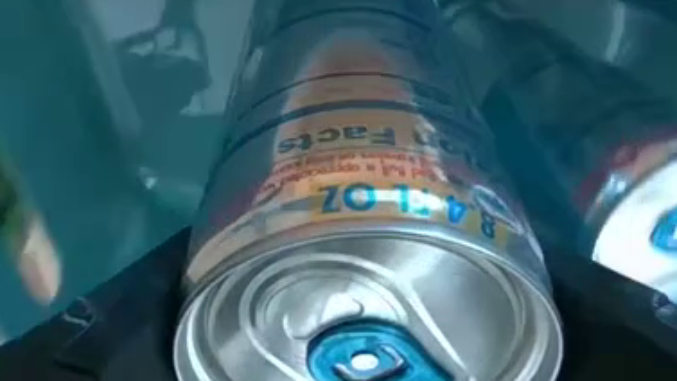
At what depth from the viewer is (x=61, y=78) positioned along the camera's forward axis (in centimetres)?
20.7

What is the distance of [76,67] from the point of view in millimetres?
218

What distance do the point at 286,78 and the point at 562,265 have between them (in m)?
0.052

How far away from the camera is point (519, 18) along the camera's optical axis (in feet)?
0.788

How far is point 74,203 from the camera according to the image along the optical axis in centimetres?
21.3

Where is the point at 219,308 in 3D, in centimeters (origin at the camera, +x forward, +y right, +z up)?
(7.6, -1.6, -1.5)

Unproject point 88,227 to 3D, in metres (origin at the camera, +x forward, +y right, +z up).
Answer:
(0.219, -0.096, -0.014)

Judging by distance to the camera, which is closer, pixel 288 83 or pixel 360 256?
pixel 360 256

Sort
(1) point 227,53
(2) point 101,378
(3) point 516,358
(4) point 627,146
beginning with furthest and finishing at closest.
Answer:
(1) point 227,53 > (4) point 627,146 > (3) point 516,358 > (2) point 101,378

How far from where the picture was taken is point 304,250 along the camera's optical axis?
0.072 metres

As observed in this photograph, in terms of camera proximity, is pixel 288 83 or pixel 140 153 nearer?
pixel 288 83

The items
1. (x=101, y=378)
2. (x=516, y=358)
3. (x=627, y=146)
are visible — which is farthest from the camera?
(x=627, y=146)

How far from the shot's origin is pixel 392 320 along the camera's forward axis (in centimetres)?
7.8

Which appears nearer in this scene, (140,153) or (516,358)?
(516,358)

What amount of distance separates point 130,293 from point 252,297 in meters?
0.016

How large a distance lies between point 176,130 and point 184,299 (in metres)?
0.186

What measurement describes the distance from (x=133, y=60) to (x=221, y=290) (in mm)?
183

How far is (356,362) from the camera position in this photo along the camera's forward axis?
0.261ft

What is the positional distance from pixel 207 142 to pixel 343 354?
19.2cm

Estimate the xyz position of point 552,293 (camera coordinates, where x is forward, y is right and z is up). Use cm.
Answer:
(7.7, 2.7, -1.3)

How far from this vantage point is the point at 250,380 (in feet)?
0.272

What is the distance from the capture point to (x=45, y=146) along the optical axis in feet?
0.639

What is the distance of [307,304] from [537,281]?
2.9 centimetres
